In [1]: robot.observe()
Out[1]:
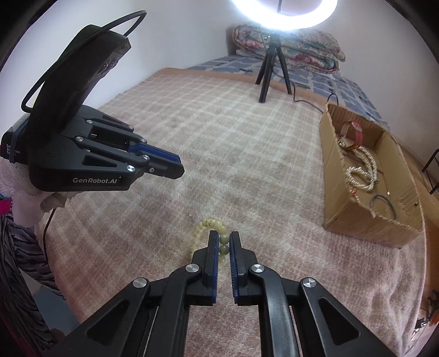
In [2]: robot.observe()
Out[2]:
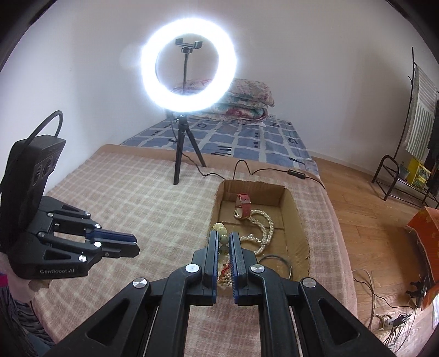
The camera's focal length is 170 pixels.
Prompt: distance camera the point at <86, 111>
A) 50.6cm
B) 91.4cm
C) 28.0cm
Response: A

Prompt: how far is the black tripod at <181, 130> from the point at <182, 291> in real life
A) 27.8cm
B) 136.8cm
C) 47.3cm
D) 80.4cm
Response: C

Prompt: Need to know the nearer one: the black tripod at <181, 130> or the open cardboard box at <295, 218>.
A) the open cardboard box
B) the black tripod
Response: A

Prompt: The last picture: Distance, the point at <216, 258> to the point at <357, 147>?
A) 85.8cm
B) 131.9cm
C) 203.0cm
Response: C

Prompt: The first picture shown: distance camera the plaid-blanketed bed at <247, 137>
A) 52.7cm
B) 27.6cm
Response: B

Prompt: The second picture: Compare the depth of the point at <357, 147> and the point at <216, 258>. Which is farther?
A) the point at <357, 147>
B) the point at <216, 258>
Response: A

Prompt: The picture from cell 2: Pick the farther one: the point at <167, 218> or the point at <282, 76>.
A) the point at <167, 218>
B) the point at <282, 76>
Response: B

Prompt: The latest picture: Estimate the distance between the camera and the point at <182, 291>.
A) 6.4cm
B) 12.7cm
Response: A

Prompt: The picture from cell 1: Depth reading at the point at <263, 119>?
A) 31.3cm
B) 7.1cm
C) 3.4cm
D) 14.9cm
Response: A

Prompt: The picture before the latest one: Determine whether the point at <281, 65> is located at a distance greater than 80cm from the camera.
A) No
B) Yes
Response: A

